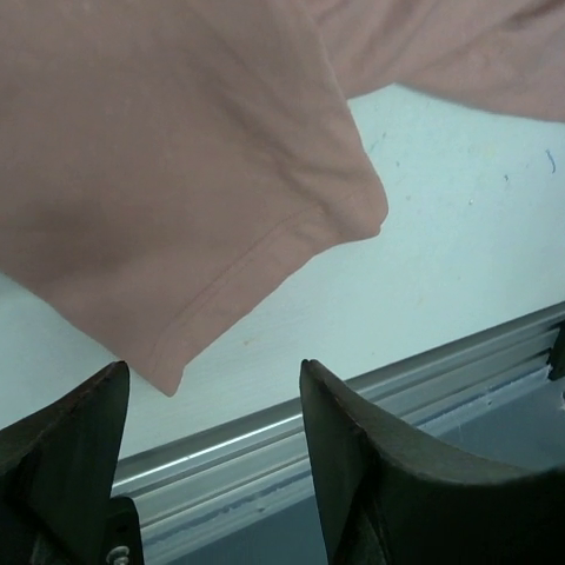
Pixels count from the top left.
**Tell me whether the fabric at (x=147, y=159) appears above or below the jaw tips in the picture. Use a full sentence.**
In the picture, the fabric at (x=147, y=159) is above the jaw tips.

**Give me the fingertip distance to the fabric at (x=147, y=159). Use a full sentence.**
Distance from the claw tips to the fabric at (x=147, y=159) is estimated at 84 millimetres.

